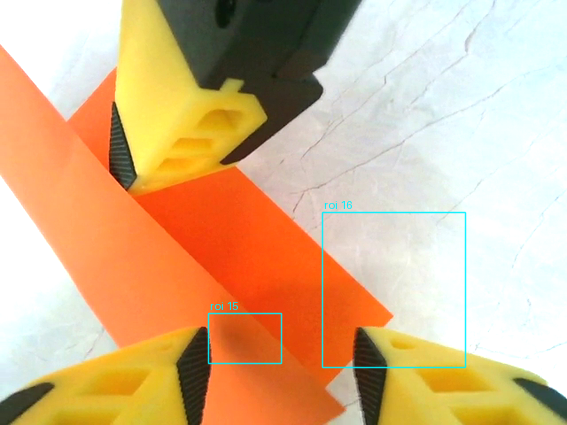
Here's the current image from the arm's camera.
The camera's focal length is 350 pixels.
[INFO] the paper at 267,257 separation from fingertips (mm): 58
